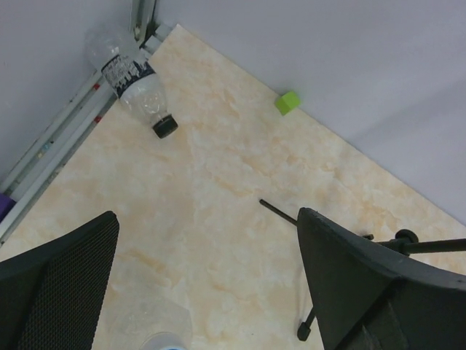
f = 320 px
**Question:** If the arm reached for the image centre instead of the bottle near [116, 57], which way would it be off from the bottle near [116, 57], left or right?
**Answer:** right

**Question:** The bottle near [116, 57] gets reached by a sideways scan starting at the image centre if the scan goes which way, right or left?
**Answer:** left

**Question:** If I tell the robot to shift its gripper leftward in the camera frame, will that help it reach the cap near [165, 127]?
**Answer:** yes

